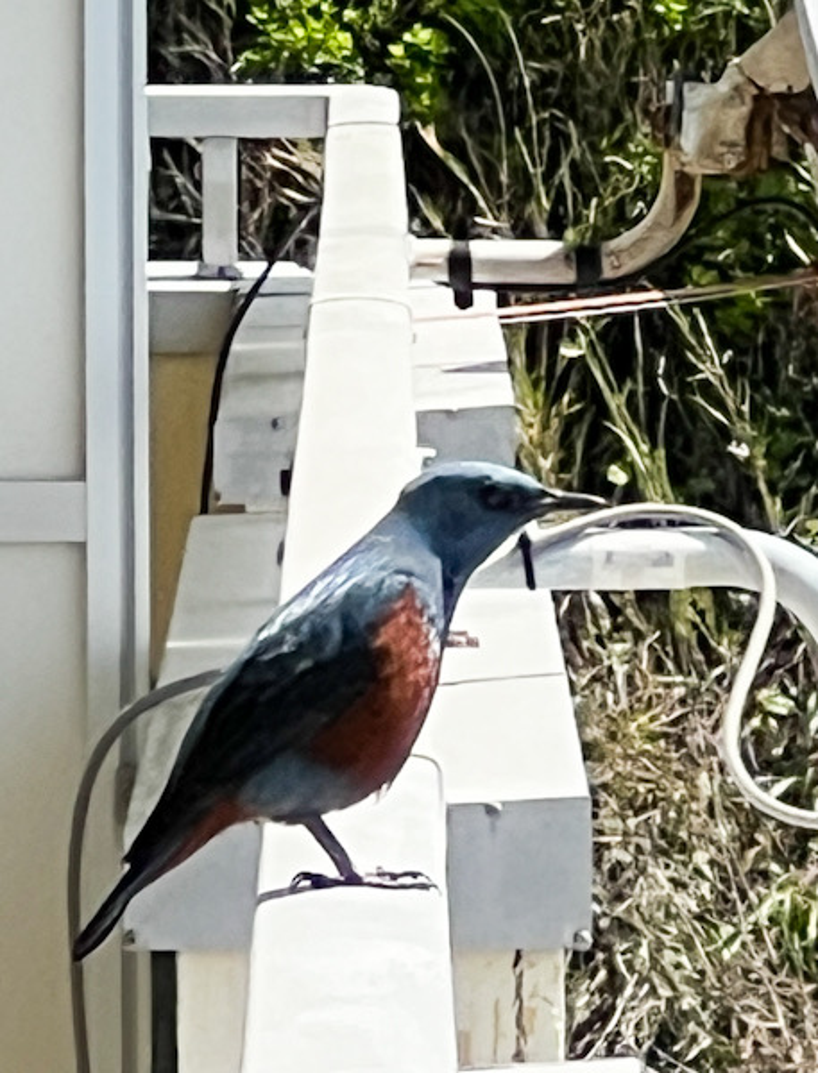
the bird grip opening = 0.057 meters
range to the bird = 0.769 meters
